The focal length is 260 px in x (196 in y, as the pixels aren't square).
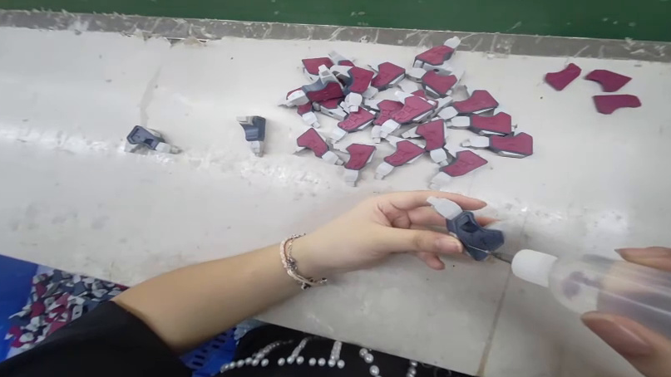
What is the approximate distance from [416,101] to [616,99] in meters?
0.19

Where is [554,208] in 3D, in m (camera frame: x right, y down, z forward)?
(0.205, 0.025, 0.238)

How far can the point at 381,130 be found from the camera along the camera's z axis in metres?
0.25

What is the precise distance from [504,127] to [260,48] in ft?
0.97

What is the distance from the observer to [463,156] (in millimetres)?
237

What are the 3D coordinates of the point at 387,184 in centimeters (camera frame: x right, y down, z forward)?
(5.4, -0.6, 26.9)

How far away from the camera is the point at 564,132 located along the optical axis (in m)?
0.23

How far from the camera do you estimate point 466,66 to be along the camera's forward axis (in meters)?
0.26

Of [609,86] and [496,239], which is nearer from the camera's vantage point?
[496,239]

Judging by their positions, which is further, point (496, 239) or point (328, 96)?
point (328, 96)

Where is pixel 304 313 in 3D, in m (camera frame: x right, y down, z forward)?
(-0.030, 0.165, 0.276)

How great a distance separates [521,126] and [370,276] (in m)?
0.24

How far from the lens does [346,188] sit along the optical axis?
0.900ft

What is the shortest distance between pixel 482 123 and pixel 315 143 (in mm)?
164

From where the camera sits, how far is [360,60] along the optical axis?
10.80 inches

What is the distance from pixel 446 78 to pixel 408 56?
6.1cm

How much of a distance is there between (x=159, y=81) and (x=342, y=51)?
0.23 m

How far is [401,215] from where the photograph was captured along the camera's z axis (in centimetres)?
21.8

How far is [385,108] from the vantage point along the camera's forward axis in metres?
0.25

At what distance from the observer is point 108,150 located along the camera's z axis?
0.34 meters

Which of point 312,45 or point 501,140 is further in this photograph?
point 312,45
